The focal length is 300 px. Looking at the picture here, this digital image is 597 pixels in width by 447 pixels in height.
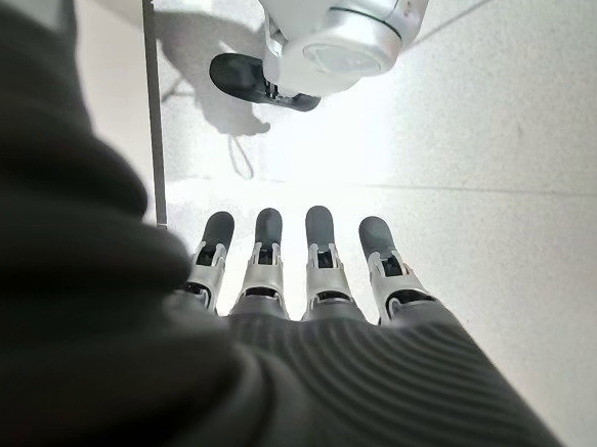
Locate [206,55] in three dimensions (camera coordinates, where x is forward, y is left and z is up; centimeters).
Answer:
(47.2, 14.7, 26.7)

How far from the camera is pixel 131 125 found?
373 millimetres

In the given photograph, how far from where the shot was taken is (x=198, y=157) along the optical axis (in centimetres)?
50.9

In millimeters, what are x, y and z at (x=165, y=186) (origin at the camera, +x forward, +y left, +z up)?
(516, 235, 65)

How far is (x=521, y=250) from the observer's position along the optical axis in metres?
0.577

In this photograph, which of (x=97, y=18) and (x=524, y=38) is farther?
(x=524, y=38)

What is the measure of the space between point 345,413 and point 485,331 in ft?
2.245

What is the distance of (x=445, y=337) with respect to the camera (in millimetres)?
70

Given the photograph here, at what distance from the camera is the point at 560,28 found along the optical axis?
0.492 m

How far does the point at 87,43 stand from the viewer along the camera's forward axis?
11.07 inches

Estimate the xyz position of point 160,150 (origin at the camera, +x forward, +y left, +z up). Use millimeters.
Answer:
(491, 232, 123)

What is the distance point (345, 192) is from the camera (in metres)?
0.541

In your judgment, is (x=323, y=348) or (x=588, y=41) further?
(x=588, y=41)

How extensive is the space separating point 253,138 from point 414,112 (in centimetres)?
26.3

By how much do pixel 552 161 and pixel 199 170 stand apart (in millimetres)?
587

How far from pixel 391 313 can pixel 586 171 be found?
654 mm

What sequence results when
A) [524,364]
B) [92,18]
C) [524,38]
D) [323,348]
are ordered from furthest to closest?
[524,364], [524,38], [92,18], [323,348]

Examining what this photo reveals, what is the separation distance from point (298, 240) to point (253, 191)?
12.2 centimetres

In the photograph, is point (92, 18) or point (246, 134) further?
point (246, 134)

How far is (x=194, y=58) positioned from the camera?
0.470 metres

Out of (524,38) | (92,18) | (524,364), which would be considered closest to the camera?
(92,18)

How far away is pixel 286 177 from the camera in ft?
1.739

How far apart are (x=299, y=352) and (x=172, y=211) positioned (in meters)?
0.520
